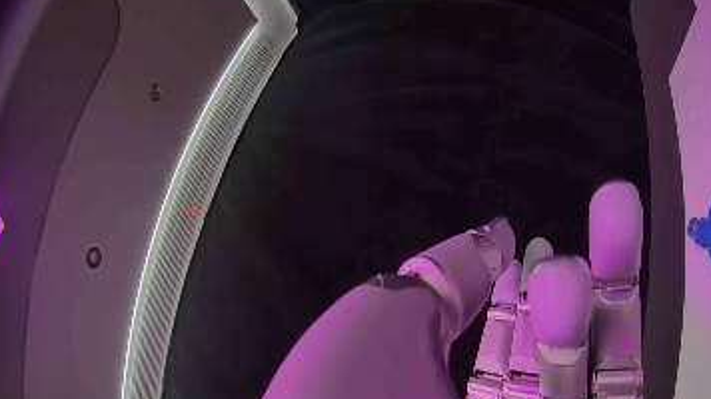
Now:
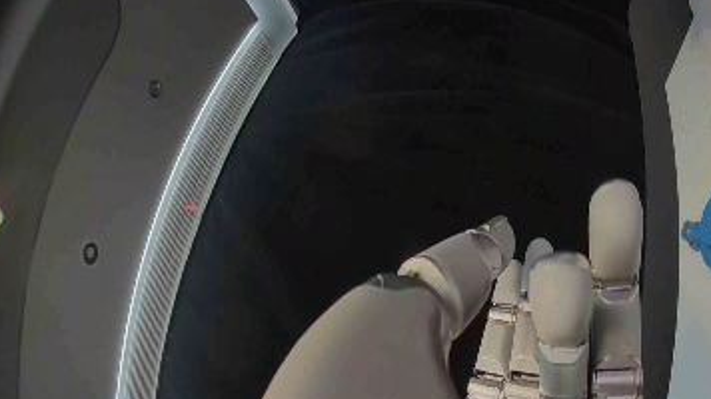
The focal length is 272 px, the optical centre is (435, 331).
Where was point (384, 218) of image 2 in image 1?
[387, 217]
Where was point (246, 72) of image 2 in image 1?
[247, 74]
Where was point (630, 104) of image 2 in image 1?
[632, 99]
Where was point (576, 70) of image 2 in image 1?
[578, 65]
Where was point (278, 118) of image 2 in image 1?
[279, 119]
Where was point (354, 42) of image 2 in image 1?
[354, 42]
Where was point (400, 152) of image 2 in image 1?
[402, 151]
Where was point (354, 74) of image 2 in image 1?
[355, 73]
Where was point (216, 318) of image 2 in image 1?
[220, 319]
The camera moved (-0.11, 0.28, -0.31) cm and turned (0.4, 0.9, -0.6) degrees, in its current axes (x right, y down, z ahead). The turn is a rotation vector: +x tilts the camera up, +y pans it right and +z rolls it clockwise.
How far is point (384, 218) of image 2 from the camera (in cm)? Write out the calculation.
Same point in image 1: (387, 217)
Lens distortion: too large to triangulate
Estimated depth ≈ 76.7 cm
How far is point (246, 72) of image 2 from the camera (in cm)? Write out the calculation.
Same point in image 1: (247, 74)
Lens distortion: too large to triangulate
Estimated depth ≈ 121.5 cm
